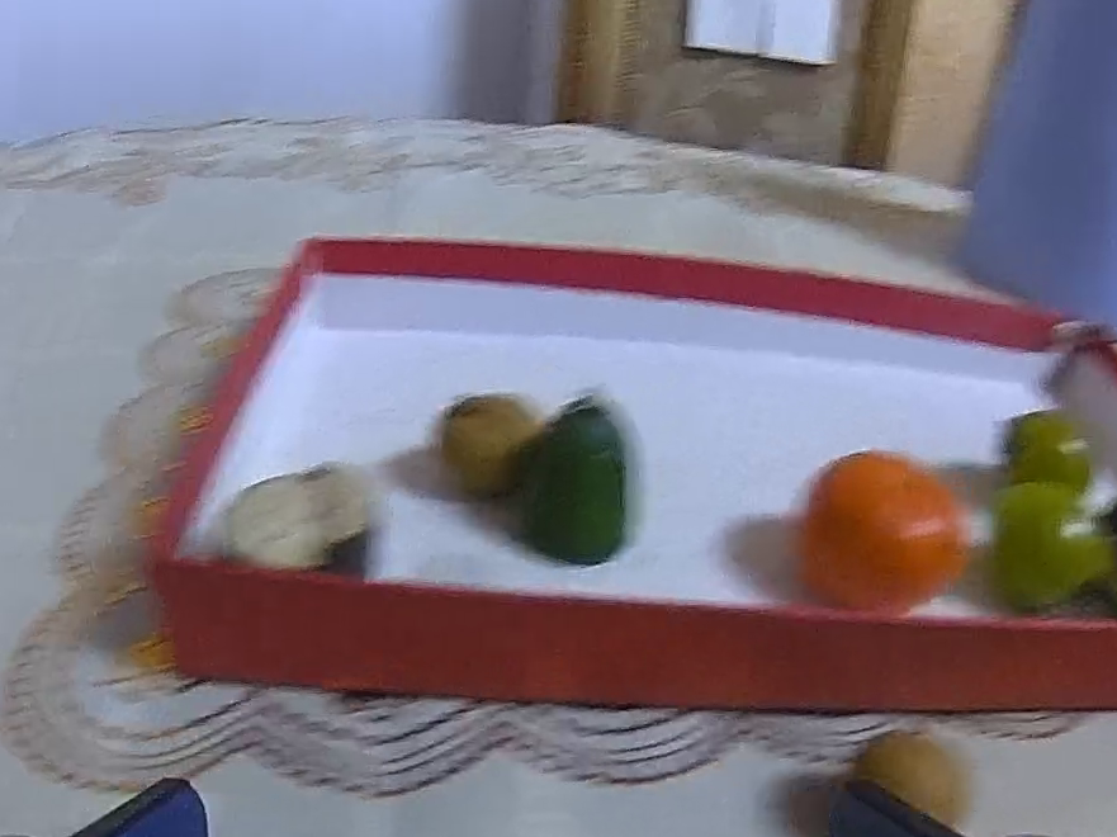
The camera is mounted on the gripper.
Question: Width of the green fruit at (x=577, y=468) please. Answer in a sentence.
Answer: My estimate is 1.0 inches.

Question: The green fruit at (x=577, y=468) and the tray at (x=746, y=377): distance? Tell me briefly.
Answer: About 4.9 inches apart.

Question: Let me know the length of the green fruit at (x=577, y=468). Answer in a sentence.
Answer: It measures roughly 1.5 inches.

